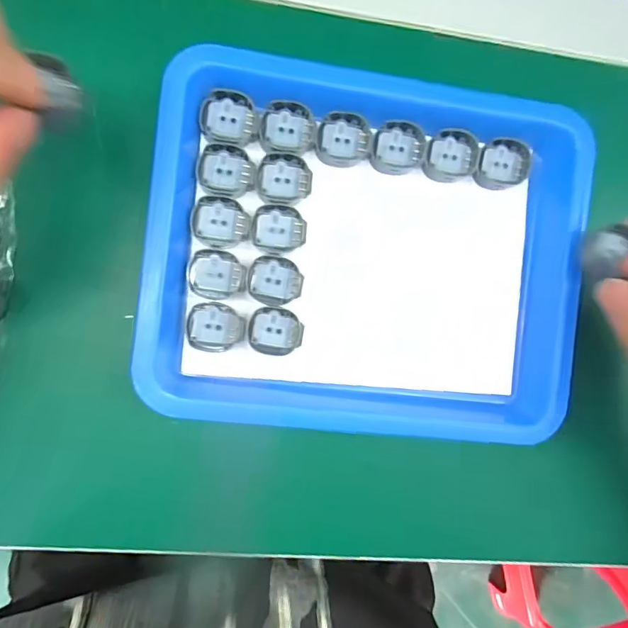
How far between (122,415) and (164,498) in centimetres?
7.4

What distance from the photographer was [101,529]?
33.3 centimetres

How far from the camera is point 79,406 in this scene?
344mm

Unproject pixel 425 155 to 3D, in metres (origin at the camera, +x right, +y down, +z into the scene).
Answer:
(0.059, -0.084, 0.247)

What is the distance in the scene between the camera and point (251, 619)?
0.853 ft

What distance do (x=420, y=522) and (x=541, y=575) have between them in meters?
0.968

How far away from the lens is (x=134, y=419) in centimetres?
36.8

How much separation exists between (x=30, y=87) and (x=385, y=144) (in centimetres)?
16.1

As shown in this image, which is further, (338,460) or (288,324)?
(338,460)

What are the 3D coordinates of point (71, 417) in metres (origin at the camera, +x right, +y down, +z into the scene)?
(-0.177, 0.076, 0.338)

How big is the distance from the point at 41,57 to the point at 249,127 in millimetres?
92

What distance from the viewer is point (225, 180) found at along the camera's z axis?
0.236 m

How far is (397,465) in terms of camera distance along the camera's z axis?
1.239ft

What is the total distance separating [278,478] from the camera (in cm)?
39.0

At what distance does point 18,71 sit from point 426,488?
0.356m

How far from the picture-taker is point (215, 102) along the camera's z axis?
0.759 feet

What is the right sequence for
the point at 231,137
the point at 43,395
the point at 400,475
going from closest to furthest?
the point at 231,137, the point at 43,395, the point at 400,475

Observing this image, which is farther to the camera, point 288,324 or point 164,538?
point 164,538

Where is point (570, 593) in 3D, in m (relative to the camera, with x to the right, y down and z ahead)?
(0.589, 0.643, 1.066)

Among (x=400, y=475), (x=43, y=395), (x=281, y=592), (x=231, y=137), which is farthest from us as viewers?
(x=400, y=475)

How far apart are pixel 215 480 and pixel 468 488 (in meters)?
0.201

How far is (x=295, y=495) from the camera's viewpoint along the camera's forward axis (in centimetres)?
38.6

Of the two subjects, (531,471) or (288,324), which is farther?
(531,471)
